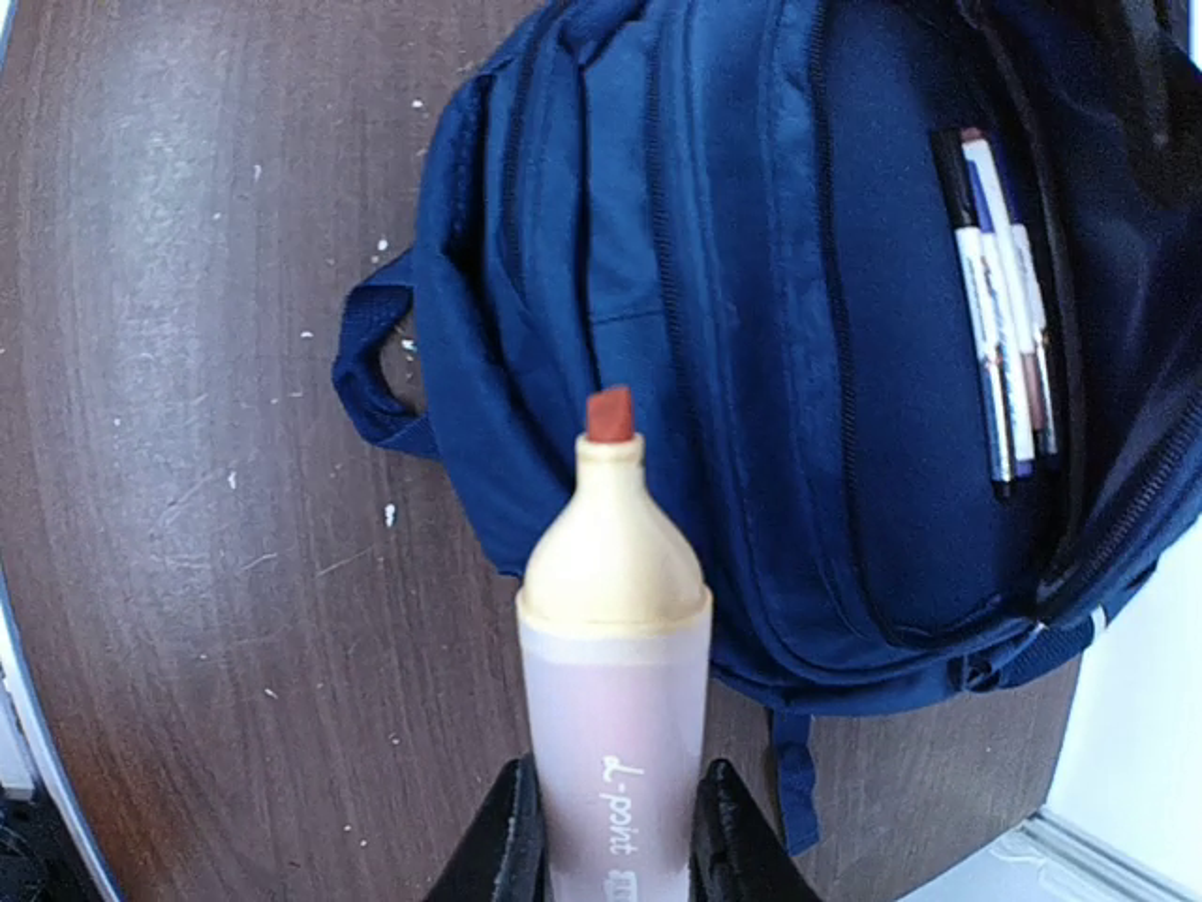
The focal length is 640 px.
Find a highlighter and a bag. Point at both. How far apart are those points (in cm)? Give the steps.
Highlighter: pixel (615, 609), depth ≈ 6.9 cm
Bag: pixel (682, 205), depth ≈ 14.8 cm
Gap in the image plane ≈ 7.9 cm
Depth gap = 14.8 - 6.9 = 7.9 cm
Straight-line distance = sqrt(gap in the image plane^2 + depth gap^2) = sqrt(7.9^2 + 7.9^2) = 11.2 cm
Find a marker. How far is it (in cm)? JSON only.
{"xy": [945, 141], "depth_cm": 19.4}
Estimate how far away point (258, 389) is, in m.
0.218
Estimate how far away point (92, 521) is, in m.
0.197
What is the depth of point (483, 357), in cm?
17.3
